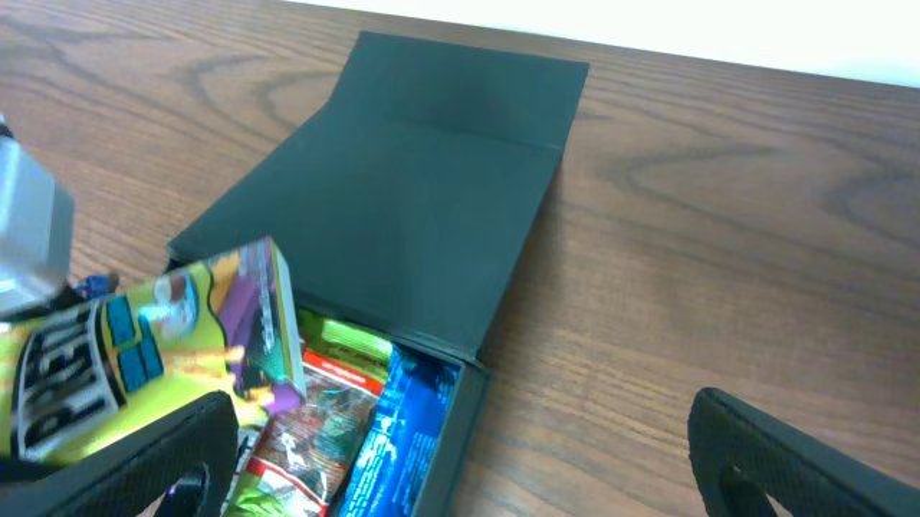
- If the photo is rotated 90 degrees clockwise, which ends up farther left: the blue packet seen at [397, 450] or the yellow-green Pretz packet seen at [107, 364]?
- The blue packet.
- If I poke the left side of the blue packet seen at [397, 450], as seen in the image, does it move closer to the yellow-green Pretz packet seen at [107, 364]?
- No.
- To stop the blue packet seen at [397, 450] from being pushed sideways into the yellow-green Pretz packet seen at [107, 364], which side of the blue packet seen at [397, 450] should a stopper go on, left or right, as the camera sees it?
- Left.
